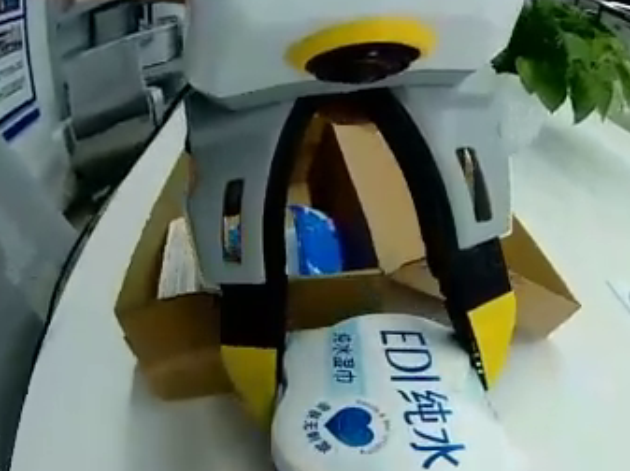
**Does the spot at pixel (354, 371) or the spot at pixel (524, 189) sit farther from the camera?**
the spot at pixel (524, 189)

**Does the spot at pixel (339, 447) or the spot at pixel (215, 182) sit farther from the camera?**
the spot at pixel (215, 182)

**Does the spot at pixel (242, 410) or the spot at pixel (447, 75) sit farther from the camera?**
the spot at pixel (242, 410)

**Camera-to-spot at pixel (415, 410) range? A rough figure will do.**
106mm

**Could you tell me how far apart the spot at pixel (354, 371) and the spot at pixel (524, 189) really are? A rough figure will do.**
459mm

